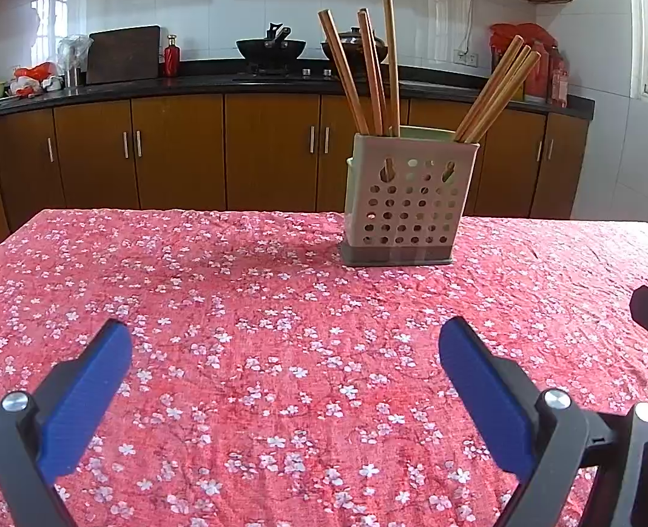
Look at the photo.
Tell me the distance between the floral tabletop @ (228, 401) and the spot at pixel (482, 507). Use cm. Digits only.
17.7
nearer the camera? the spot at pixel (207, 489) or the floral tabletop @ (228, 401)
spot at pixel (207, 489)
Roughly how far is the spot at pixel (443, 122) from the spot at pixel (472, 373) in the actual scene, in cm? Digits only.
160.2
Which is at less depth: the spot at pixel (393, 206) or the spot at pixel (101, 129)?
spot at pixel (393, 206)
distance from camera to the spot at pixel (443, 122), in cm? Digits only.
148.5
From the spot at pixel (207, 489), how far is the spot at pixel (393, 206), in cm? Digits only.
30.5
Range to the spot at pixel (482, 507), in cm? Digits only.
17.1
